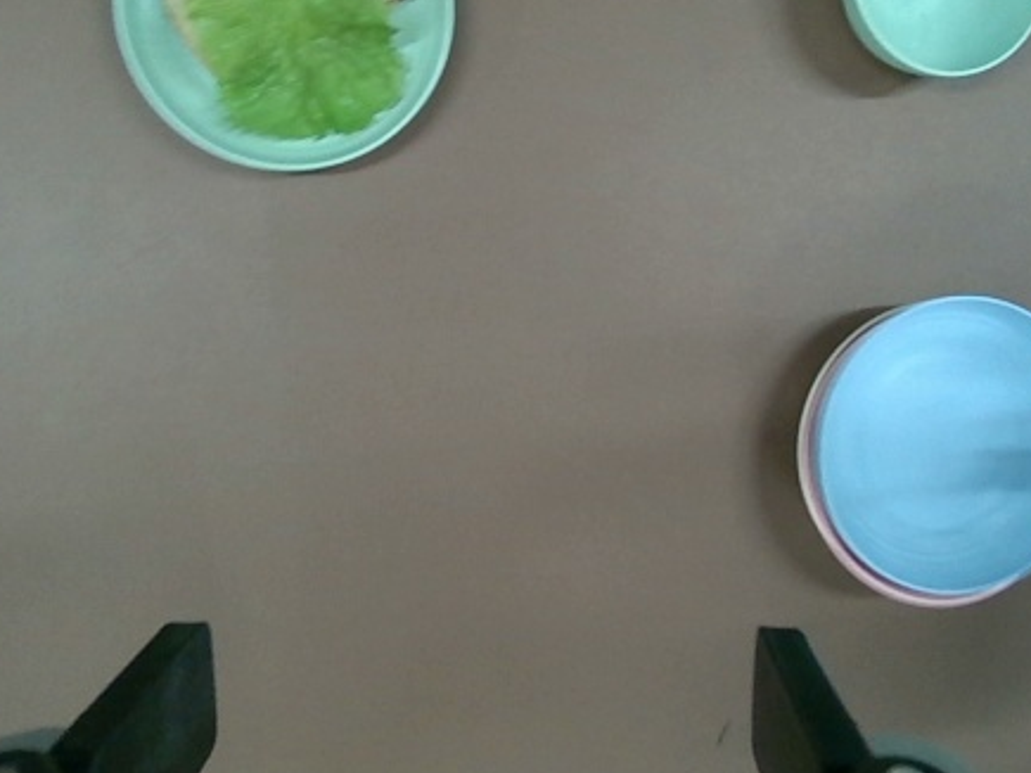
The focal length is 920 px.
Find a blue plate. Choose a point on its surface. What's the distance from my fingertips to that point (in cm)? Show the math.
Where the fingertips would meet: at (483, 682), depth ≈ 16.4 cm
Blue plate: at (956, 442), depth ≈ 62.8 cm
Forward = object depth - fingertip depth = 62.8 - 16.4 = 46.4 cm
Right of the fingertips ≈ 29.6 cm
Down from the fingertips ≈ 1.1 cm
Straight-line distance = sqrt(forward^2 + right^2 + down^2) = sqrt(46.4^2 + 29.6^2 + 1.1^2) = 55.0 cm
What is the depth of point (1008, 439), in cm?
63.0
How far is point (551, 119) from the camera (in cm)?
59.9
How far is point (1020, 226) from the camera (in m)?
0.649
